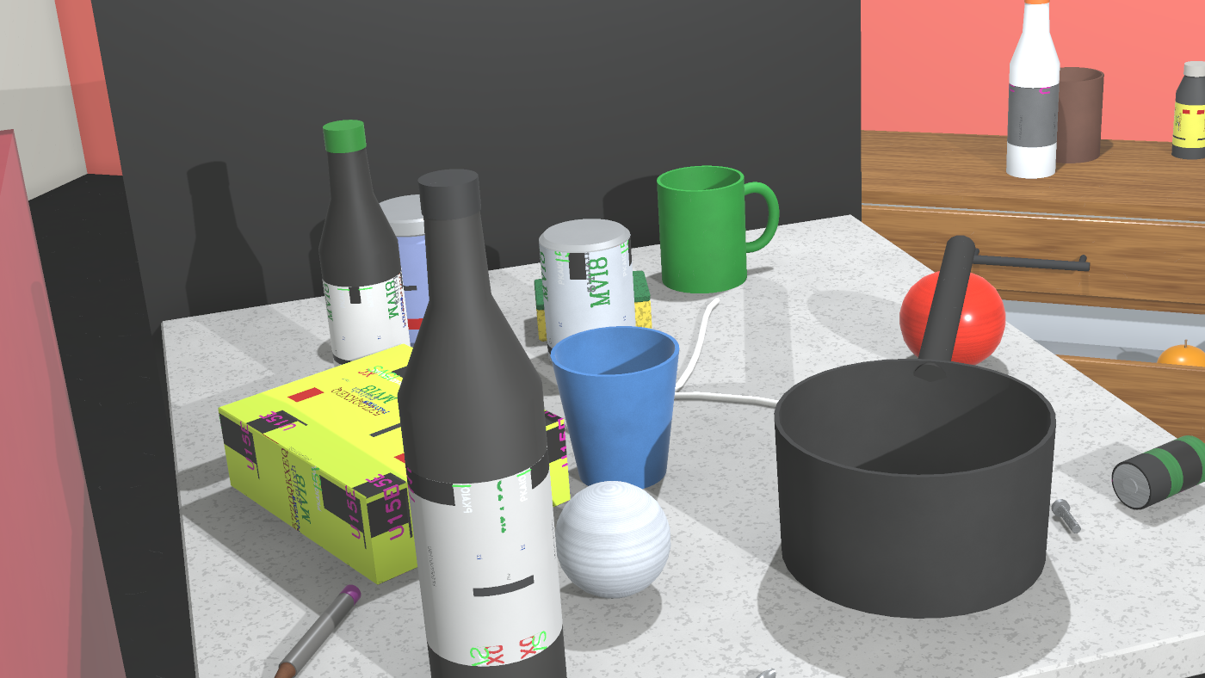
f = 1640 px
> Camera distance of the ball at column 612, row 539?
969mm
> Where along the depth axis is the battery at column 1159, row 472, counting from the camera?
1057mm
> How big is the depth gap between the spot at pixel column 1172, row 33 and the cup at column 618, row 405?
2287mm
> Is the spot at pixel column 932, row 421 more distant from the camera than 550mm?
yes
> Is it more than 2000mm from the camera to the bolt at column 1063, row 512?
no
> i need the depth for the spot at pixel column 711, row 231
1462mm
